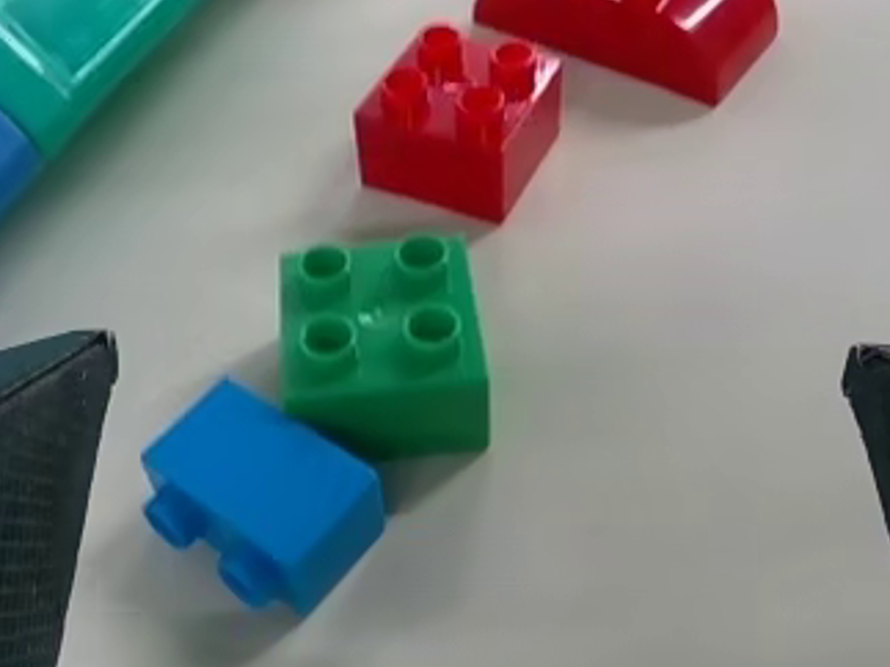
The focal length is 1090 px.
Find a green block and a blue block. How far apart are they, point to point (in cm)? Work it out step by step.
Green block: at (384, 343), depth ≈ 17.2 cm
Blue block: at (249, 480), depth ≈ 16.0 cm
Offset in the image plane ≈ 2.8 cm
Depth offset = 17.2 − 16.0 = 1.2 cm
Total distance = √(offset in the image plane² + depth offset²) = √(2.8² + 1.2²) = 3.0 cm
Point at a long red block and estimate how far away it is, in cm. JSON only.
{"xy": [665, 6], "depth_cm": 22.9}
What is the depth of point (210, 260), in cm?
21.2
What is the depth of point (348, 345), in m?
0.17
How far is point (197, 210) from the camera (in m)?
0.22
